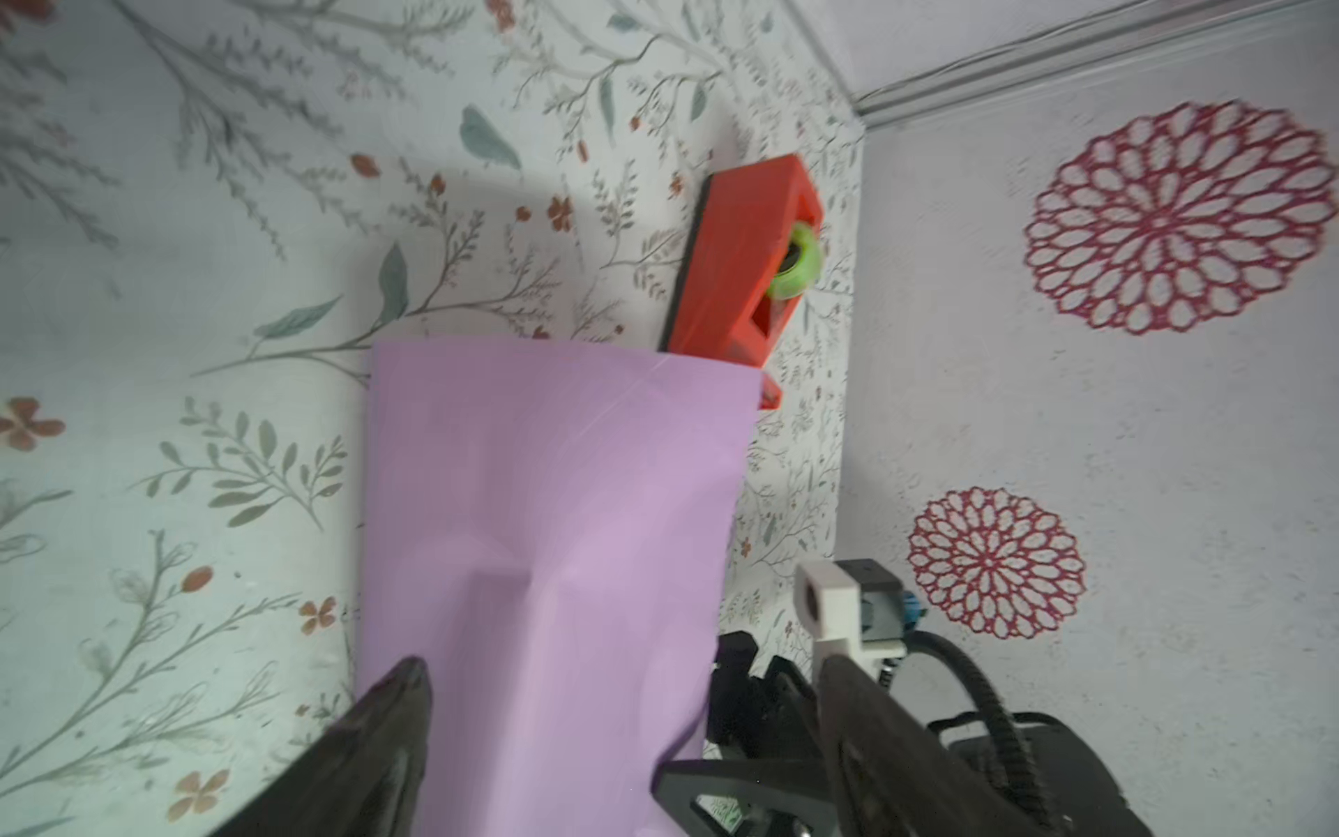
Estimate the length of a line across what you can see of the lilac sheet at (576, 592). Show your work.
Real span: about 15.1 cm
Edges: (361, 582), (718, 600)
Span in pixels = sqrt((718 - 361)^2 + (600 - 582)^2) = 357 px
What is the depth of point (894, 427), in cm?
63.7
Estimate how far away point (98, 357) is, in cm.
12.7
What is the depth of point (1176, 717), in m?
0.479
